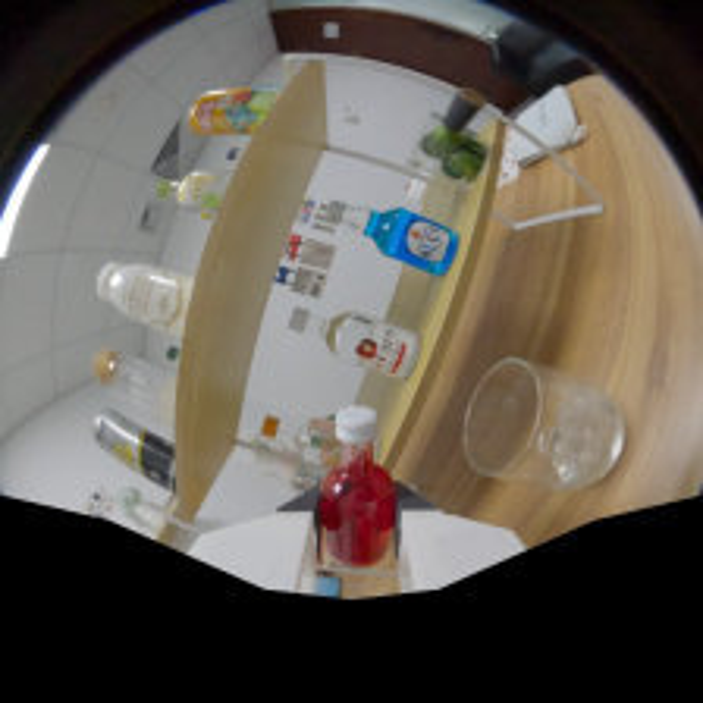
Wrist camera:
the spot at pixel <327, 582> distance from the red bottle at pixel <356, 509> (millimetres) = 705
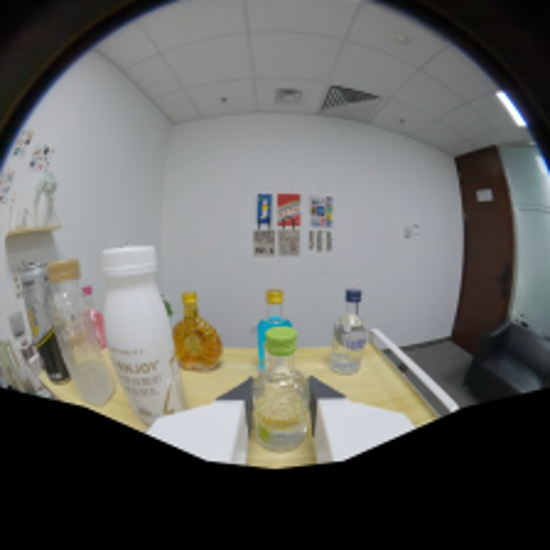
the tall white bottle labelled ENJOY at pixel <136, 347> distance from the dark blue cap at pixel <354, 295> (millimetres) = 206
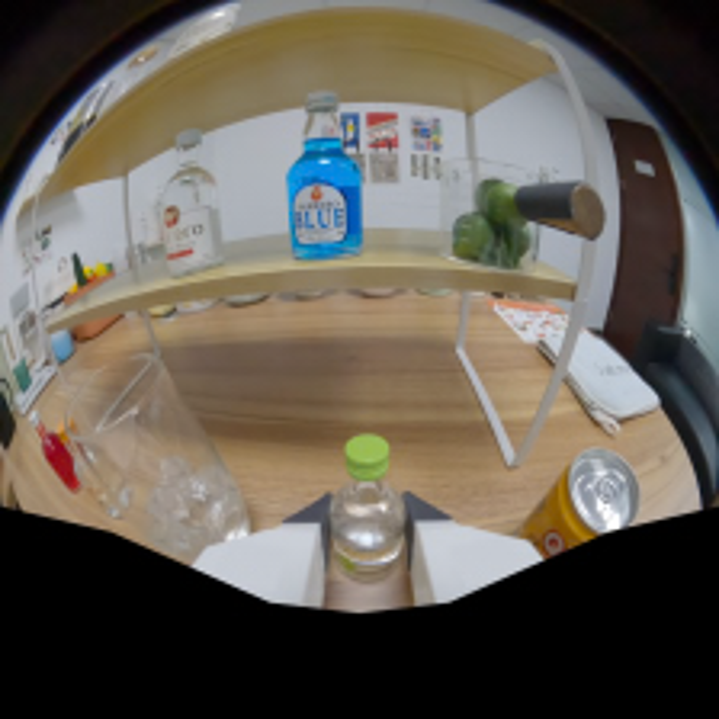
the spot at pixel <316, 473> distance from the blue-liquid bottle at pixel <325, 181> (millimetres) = 201
